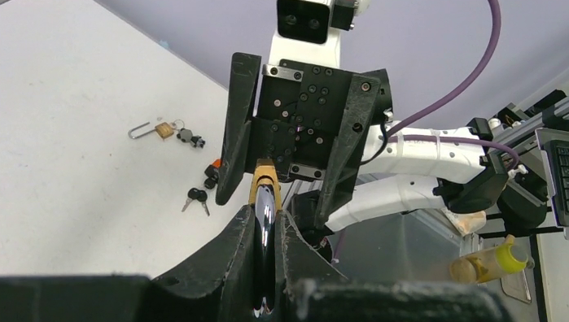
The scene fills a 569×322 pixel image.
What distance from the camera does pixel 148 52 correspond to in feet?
2.67

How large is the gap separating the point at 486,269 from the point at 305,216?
0.51 m

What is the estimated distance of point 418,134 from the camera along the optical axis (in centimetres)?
45.1

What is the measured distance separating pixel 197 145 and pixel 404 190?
0.42 meters

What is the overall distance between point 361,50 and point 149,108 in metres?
0.46

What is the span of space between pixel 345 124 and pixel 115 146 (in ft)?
1.79

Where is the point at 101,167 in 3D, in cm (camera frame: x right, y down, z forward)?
(-33.2, 1.1, 63.1)

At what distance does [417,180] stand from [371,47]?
31.5 centimetres

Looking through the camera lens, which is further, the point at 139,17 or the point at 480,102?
the point at 139,17

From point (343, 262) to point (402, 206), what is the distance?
27.0 centimetres

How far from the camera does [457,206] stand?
1.706 feet

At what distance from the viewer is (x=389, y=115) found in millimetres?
356

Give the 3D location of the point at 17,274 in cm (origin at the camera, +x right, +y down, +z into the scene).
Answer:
(-39.0, 16.6, 49.6)

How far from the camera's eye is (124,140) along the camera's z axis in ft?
2.23

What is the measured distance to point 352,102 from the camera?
10.38 inches

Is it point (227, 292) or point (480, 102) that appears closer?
point (227, 292)

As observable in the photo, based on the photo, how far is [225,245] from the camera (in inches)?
3.84

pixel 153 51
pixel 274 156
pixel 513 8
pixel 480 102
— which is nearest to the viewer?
pixel 274 156

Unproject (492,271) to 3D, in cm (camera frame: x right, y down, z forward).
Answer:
(48.7, 25.8, 81.3)

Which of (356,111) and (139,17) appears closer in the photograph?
(356,111)

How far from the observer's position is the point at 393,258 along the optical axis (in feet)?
2.78

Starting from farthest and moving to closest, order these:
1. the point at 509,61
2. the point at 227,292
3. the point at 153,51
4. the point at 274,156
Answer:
1. the point at 153,51
2. the point at 509,61
3. the point at 274,156
4. the point at 227,292

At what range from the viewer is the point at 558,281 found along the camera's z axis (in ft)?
7.56
